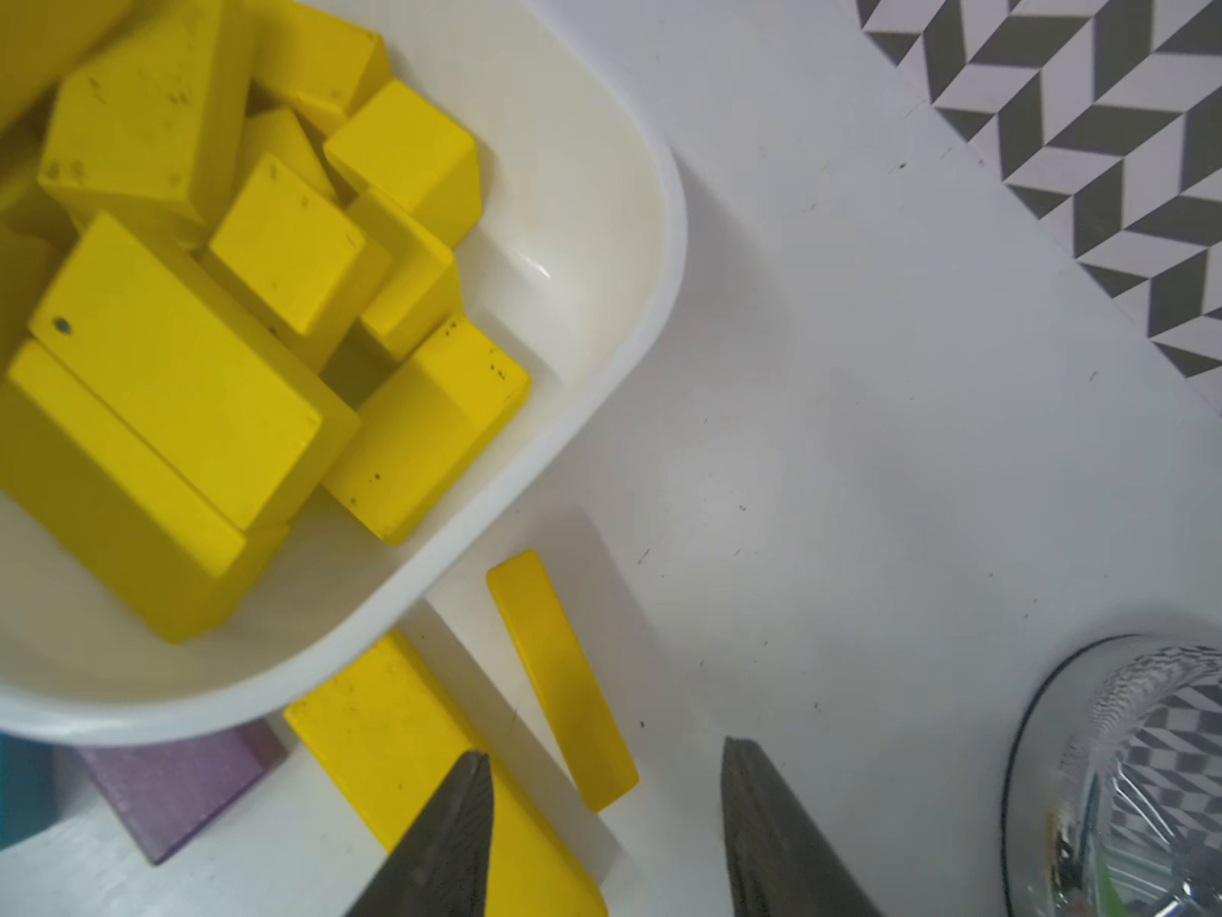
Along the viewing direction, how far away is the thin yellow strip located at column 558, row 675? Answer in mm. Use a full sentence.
From the lens, the thin yellow strip located at column 558, row 675 is about 139 mm away.

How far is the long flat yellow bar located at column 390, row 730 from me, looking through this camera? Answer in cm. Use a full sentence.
The distance from the camera to the long flat yellow bar located at column 390, row 730 is 13 cm.

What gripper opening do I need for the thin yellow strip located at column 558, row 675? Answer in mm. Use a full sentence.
For the thin yellow strip located at column 558, row 675, the width is 16 mm.

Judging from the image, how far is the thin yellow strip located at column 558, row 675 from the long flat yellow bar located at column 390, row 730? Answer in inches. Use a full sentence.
As the crow flies, the thin yellow strip located at column 558, row 675 to the long flat yellow bar located at column 390, row 730 is 2 in.

